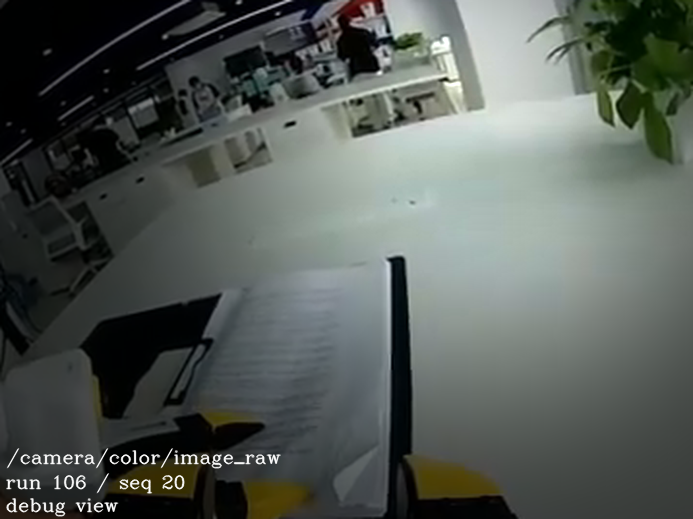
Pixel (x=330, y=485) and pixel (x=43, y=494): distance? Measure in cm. 16.5
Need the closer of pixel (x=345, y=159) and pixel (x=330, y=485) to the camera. pixel (x=330, y=485)
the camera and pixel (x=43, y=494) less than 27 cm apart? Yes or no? yes
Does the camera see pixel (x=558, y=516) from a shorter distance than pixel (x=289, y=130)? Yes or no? yes
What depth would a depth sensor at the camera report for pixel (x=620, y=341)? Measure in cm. 26.6
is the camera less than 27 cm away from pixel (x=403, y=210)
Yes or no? no
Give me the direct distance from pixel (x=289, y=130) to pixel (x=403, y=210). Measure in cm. 201.8
